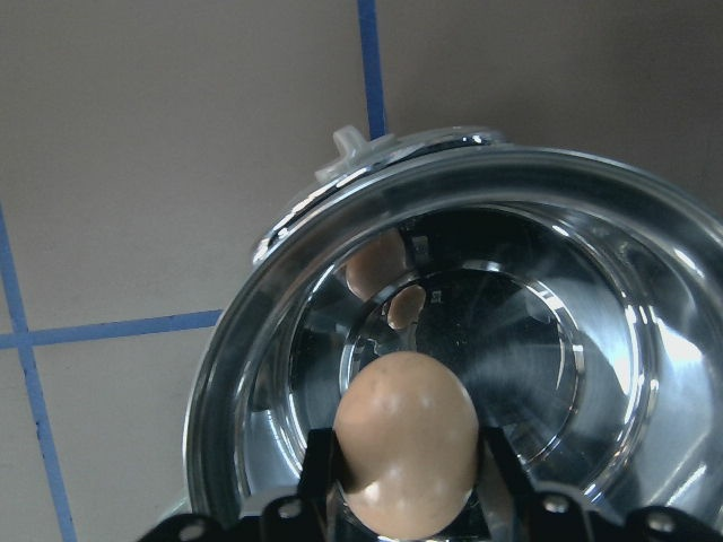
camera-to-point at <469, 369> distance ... 27.9 cm.
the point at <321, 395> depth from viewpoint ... 25.7 cm.
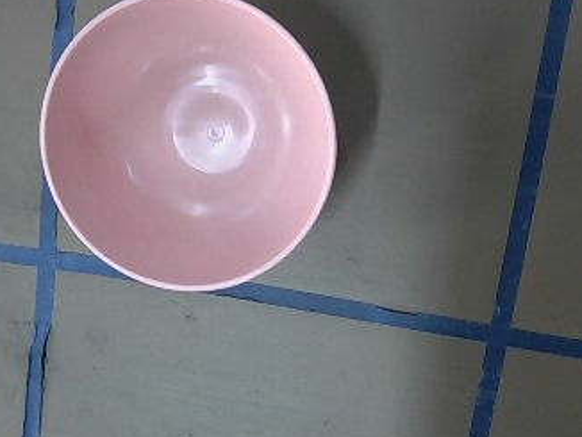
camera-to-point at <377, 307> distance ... 42.6 cm.
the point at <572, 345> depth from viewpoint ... 41.5 cm.
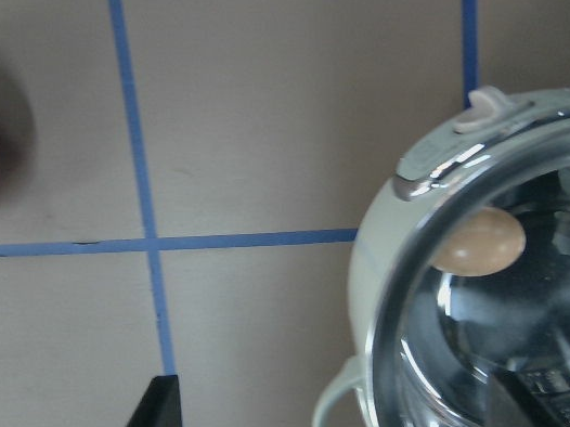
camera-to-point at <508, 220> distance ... 28.4 cm.
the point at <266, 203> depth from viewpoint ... 37.3 cm.
